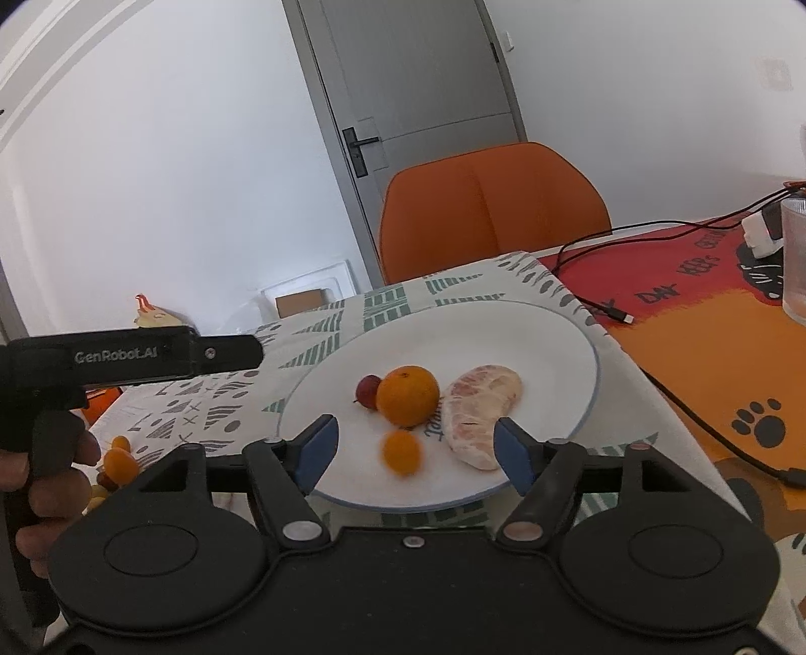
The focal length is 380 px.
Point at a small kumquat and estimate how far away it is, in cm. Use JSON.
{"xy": [402, 451], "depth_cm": 21.3}
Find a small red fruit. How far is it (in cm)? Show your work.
Pixel: (368, 391)
Opposite edges: (365, 407), (370, 375)
Size in the image = √((370 − 365)² + (407 − 375)²) = 32 px
Real size ≈ 2.4 cm
Distance = focal length × real size / size in the image = 380 × 2.4 / 32 = 28.5 cm
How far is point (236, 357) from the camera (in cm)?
16.7
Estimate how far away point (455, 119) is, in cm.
149.1
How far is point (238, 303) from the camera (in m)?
1.790
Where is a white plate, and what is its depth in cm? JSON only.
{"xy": [554, 323], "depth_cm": 25.1}
